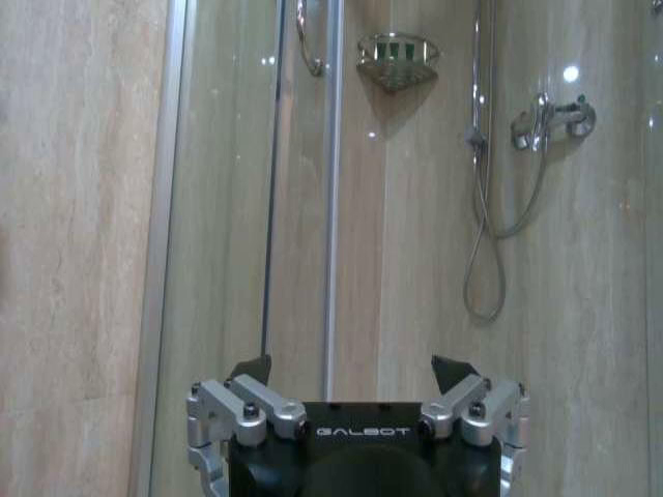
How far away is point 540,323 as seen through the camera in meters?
0.934

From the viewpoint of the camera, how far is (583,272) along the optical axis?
0.879 m

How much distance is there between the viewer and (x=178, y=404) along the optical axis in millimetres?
613

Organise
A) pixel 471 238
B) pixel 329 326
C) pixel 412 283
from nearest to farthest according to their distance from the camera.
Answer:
1. pixel 329 326
2. pixel 471 238
3. pixel 412 283

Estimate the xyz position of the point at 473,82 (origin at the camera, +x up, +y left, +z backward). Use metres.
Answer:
(0.426, -0.461, -1.104)

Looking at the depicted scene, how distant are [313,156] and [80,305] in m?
0.486

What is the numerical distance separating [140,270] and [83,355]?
147 millimetres

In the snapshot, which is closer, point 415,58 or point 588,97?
point 588,97

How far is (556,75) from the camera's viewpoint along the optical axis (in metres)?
0.957

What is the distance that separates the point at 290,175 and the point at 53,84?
18.22 inches

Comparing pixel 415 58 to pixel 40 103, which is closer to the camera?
pixel 40 103

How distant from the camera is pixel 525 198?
3.222 feet

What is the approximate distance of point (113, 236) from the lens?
0.638 metres

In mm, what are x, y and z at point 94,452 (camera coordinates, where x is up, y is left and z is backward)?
(-274, 440, -612)

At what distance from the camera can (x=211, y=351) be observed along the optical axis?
54.0cm

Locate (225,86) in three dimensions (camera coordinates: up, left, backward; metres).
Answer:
(0.228, 0.198, -0.608)

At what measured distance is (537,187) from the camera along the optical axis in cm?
96.6

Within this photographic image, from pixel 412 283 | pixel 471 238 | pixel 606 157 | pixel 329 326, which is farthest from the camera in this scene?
pixel 412 283

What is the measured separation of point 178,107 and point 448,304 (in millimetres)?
882

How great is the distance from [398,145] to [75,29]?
0.983m

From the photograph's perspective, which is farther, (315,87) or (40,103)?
(40,103)

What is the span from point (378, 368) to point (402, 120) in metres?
0.701

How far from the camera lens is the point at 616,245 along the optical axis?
840mm
